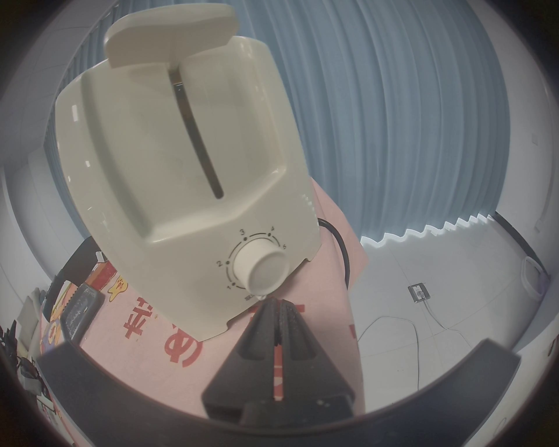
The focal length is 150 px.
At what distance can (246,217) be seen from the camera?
72mm

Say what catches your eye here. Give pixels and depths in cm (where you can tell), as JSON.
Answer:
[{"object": "lever", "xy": [171, 32]}, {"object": "dial knob", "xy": [264, 273], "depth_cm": 7.3}]

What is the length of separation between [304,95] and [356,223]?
0.857 meters

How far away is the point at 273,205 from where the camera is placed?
8.1cm

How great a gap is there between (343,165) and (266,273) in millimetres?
898

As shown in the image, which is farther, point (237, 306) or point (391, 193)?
point (391, 193)

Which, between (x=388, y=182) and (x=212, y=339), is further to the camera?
(x=388, y=182)

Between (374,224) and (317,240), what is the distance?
1.081 metres

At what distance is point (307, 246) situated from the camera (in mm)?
114

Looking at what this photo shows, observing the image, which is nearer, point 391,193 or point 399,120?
point 399,120

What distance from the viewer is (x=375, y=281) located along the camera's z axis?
0.818 m

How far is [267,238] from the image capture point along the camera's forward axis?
8.3 centimetres

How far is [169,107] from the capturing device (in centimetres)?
4.3

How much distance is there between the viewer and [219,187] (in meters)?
0.067

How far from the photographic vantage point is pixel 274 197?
0.081m

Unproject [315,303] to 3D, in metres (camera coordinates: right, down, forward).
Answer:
(0.024, 0.055, 0.095)

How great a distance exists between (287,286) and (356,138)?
0.856m

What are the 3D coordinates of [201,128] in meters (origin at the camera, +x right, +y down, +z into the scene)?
(-0.034, -0.041, 0.054)
